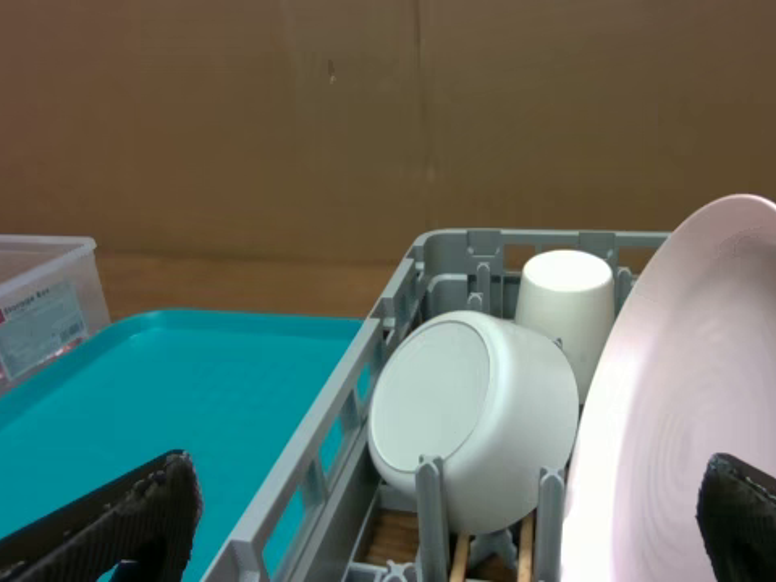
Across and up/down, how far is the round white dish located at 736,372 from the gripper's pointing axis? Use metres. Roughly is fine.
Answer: Right by 0.12 m, then down by 0.05 m
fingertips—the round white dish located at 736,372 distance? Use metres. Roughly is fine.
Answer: Approx. 0.16 m
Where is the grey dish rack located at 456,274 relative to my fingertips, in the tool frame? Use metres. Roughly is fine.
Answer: Right by 0.01 m, then down by 0.11 m, then forward by 0.36 m
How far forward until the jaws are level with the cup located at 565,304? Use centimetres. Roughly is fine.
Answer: Approx. 21 cm
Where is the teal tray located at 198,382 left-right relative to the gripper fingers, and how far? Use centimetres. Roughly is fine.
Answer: Left by 21 cm
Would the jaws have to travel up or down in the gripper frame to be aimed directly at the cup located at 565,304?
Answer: Down
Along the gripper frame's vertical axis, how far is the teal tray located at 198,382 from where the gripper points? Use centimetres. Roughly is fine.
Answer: Down by 18 cm
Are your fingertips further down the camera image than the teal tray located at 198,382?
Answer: Yes
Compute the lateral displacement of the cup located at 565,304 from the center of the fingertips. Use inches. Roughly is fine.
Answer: Right by 3 in
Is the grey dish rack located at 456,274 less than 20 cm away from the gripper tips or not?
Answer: No
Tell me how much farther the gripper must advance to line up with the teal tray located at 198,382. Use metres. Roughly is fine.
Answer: Approx. 0.30 m
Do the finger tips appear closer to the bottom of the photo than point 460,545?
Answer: No
